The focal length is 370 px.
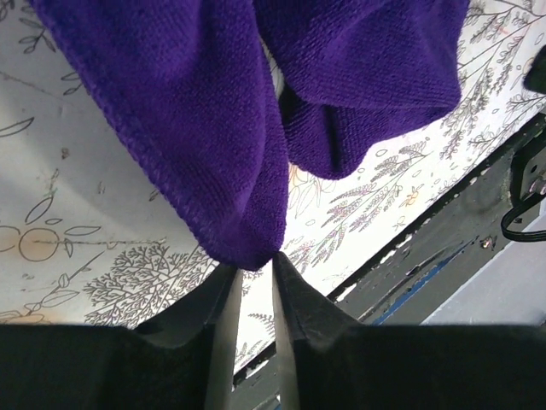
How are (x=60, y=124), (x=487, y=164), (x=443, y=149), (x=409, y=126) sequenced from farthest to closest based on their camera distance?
(x=487, y=164)
(x=443, y=149)
(x=409, y=126)
(x=60, y=124)

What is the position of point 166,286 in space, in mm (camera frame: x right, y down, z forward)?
(-44, 33, 149)

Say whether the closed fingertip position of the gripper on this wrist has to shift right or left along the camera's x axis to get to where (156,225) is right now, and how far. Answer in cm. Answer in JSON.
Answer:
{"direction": "left", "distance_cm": 3.5}

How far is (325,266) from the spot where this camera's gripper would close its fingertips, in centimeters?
6.5

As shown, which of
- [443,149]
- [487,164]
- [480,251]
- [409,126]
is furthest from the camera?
[480,251]

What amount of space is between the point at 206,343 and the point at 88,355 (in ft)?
0.09

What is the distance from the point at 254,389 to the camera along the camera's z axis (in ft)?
0.75

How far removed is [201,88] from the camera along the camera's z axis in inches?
3.50

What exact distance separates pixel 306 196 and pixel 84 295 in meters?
0.10

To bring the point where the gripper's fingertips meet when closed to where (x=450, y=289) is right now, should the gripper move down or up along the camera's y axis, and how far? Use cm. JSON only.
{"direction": "down", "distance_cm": 4.9}

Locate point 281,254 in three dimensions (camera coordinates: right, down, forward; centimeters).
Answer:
(0.3, 1.8, 13.6)

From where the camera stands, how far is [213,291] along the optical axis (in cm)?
9.7

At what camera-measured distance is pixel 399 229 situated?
22.3 centimetres

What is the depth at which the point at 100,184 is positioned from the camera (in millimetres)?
113

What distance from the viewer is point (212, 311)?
0.274ft

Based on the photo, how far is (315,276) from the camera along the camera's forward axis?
0.659 ft

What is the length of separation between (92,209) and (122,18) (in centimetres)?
6.3

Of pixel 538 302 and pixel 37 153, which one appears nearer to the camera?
pixel 37 153

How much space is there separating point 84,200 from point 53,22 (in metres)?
0.06

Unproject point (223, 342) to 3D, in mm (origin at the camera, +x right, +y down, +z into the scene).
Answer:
(-10, 28, 73)

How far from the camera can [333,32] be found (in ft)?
0.31

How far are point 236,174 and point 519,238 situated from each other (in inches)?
10.88

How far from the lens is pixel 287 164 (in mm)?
125

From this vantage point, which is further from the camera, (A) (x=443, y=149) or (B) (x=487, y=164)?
(B) (x=487, y=164)

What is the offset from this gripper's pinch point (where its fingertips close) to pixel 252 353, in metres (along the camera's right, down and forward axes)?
(-0.005, 0.064, 0.060)

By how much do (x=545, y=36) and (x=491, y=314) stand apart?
31.3 centimetres

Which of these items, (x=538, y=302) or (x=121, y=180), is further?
(x=538, y=302)
